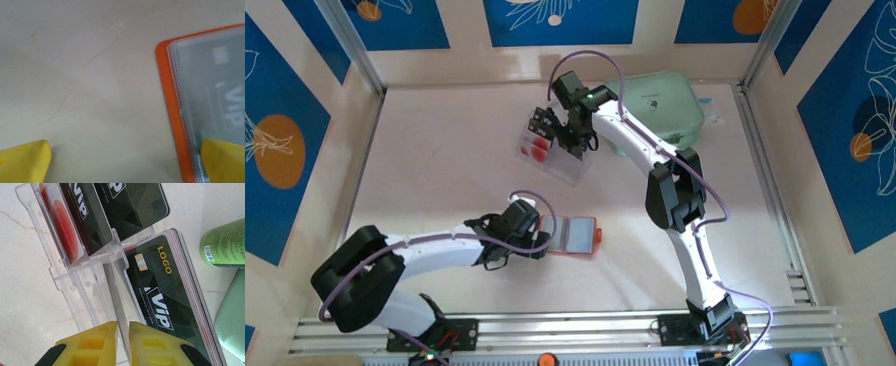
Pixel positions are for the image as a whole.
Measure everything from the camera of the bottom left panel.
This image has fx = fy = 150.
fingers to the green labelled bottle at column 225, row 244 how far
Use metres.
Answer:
0.125
